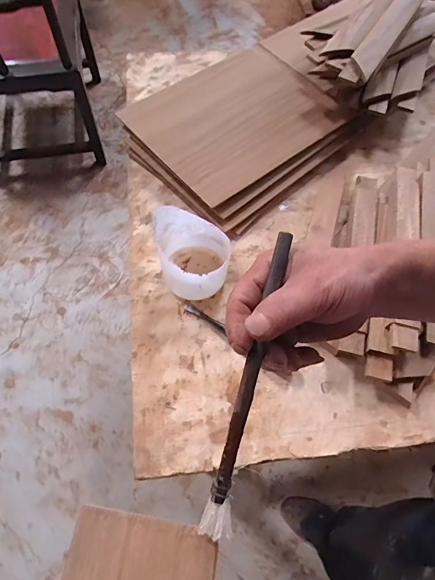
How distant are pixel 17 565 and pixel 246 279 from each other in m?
1.19

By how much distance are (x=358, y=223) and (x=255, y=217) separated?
162 millimetres

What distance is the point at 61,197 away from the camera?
1.52m

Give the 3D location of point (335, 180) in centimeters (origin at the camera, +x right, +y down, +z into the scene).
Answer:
(20.1, -18.7, 66.9)

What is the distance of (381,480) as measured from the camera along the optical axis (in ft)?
3.69

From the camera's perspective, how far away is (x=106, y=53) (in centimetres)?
185.8

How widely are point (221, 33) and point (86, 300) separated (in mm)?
1557

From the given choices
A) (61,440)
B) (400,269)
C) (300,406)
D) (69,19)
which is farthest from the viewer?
(69,19)

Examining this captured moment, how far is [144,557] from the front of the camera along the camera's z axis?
255 mm

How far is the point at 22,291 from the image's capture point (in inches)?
53.89

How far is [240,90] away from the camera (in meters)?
0.70

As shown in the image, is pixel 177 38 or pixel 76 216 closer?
pixel 76 216

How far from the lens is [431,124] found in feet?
2.48

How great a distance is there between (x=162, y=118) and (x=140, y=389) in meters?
0.43

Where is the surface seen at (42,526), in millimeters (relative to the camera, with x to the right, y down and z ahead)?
(-472, 638, 1059)

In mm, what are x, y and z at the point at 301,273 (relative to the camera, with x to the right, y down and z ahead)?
(56, -11, 260)

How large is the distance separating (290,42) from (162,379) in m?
0.66

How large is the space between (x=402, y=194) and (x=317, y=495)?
89.3cm

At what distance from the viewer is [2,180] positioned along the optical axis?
60.57 inches

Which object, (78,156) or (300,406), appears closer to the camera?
(300,406)

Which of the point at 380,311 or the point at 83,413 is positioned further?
the point at 83,413

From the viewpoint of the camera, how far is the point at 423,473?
1116mm

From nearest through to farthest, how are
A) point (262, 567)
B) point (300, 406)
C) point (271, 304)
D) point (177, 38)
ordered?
point (271, 304)
point (300, 406)
point (262, 567)
point (177, 38)
